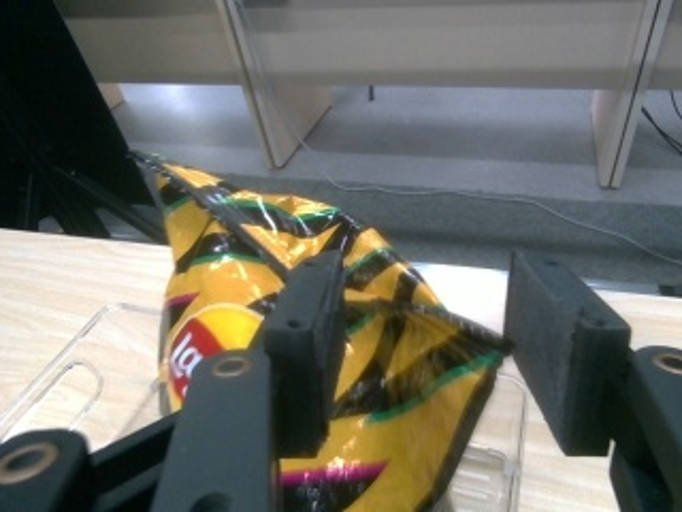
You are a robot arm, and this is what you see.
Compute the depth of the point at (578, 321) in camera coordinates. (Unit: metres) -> 0.068 metres
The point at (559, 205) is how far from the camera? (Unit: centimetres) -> 138.8 centimetres
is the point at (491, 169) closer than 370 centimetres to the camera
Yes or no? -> yes
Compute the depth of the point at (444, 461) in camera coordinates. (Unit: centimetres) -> 9.1 centimetres
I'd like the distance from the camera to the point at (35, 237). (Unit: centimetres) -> 51.4 centimetres
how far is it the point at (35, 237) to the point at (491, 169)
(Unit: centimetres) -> 138.4 centimetres
